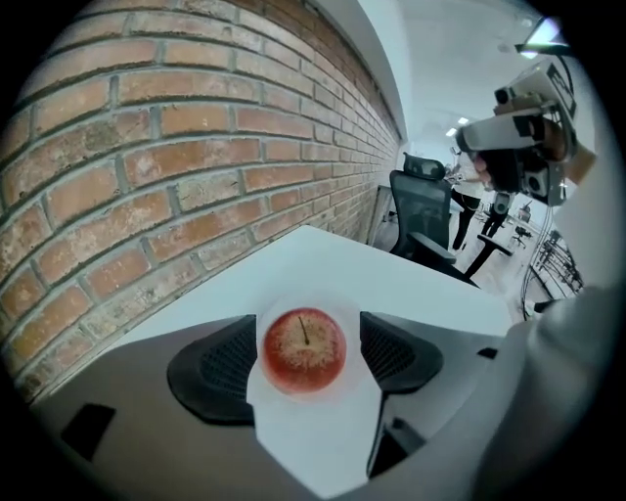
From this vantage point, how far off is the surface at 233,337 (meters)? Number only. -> 0.06
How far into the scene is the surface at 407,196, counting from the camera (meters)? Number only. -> 0.76
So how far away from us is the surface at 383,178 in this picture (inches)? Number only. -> 55
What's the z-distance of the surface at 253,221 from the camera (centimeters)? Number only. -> 30
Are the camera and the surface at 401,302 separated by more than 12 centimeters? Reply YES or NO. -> YES
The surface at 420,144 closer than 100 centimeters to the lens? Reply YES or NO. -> NO
